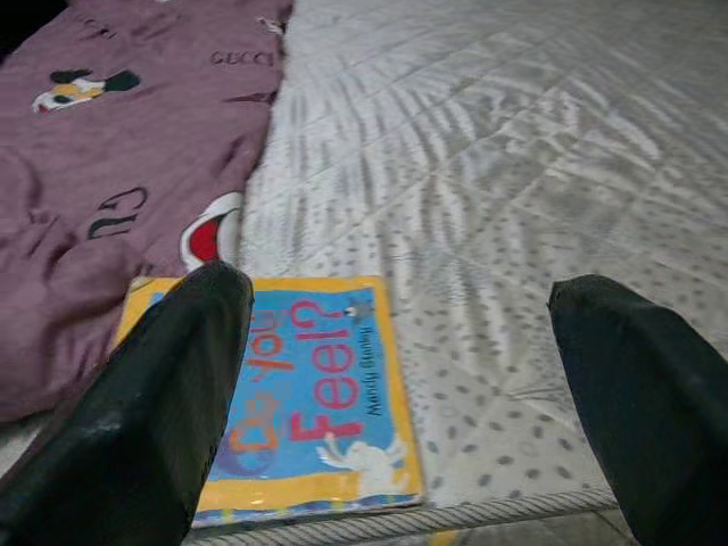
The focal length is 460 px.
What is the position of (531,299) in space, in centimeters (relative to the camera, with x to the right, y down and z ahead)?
(13.3, 2.5, 36.6)

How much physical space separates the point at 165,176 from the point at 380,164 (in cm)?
22.5

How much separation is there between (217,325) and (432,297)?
11.91 inches

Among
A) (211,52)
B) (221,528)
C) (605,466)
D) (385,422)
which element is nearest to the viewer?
(605,466)

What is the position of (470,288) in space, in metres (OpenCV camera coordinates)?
(0.086, 0.017, 0.376)

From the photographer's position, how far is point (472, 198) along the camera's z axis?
469mm

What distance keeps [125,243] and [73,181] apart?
0.558ft

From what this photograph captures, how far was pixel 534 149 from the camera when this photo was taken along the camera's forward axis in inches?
21.32

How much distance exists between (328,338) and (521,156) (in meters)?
0.342

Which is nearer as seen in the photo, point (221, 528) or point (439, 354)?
point (221, 528)

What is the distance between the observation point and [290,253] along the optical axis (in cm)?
40.7

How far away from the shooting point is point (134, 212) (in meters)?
0.418

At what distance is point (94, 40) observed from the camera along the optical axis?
758 mm

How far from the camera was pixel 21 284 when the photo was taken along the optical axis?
0.987 ft

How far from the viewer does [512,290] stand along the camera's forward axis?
37.4cm

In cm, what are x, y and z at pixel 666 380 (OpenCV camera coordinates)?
(4.2, 1.6, 6.4)

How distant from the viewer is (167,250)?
37.6 cm

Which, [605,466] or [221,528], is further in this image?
[221,528]

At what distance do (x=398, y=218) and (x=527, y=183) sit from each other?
152 millimetres

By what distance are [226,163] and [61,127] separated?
0.760 ft

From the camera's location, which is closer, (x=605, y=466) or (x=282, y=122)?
(x=605, y=466)

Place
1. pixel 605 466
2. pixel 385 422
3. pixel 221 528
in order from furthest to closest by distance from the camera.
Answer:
pixel 385 422 → pixel 221 528 → pixel 605 466

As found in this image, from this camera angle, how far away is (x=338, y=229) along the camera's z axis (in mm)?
432
